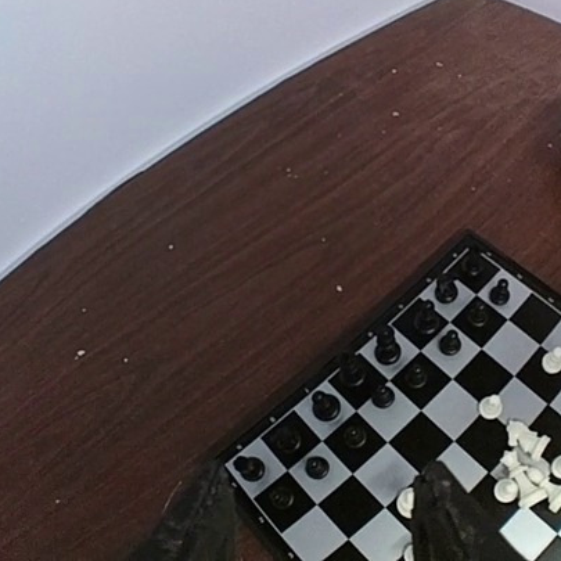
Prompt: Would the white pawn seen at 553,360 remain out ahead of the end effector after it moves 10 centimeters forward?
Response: yes

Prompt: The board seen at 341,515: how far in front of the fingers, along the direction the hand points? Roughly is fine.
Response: 11 centimeters

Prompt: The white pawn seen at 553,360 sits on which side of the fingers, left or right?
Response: right

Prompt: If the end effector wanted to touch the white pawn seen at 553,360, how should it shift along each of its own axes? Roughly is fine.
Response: 16 centimeters right, 11 centimeters down and 17 centimeters forward

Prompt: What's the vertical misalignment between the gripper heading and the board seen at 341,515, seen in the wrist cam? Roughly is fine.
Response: 19 centimeters down

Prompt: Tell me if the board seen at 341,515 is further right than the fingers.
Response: yes

